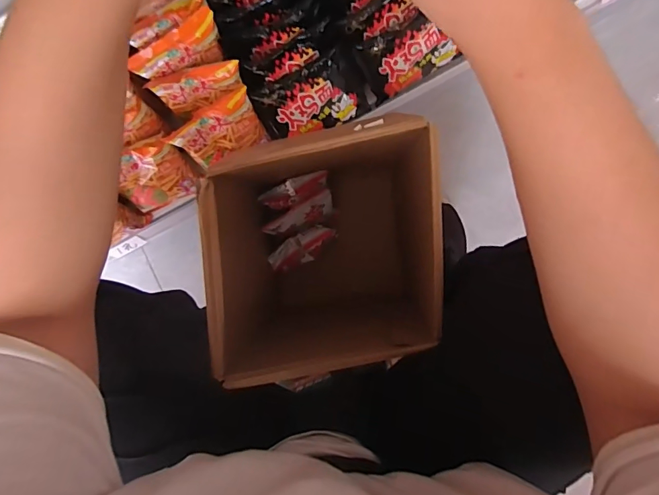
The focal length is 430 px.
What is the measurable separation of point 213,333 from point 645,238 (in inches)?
16.46

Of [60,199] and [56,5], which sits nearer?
[56,5]

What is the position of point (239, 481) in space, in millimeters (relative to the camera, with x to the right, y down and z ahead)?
(-64, 163, 309)

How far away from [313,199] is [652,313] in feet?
1.753

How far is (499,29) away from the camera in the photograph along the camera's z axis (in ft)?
0.688

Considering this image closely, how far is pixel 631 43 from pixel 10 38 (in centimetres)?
104.3

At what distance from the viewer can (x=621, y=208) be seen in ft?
0.742

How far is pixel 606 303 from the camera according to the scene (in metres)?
0.245

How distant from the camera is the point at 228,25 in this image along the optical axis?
0.612 metres

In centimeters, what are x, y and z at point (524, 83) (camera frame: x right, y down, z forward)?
(9.9, -8.4, 22.1)

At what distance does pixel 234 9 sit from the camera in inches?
23.78

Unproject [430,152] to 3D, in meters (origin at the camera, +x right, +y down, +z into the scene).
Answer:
(0.107, -0.104, 0.466)

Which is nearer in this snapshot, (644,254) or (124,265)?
(644,254)

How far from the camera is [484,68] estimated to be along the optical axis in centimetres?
23.0

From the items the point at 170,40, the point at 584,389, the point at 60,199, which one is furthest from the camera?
the point at 170,40

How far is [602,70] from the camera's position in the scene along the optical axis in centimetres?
21.9

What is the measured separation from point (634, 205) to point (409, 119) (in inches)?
11.05

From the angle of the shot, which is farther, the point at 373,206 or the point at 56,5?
the point at 373,206

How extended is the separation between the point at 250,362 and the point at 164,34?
48.6 centimetres

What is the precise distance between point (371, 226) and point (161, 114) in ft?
1.471

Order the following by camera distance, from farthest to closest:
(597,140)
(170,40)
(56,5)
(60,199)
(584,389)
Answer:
(170,40)
(584,389)
(60,199)
(597,140)
(56,5)

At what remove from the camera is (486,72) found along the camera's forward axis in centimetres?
23.2

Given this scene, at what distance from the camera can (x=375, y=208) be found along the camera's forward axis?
87.4 cm
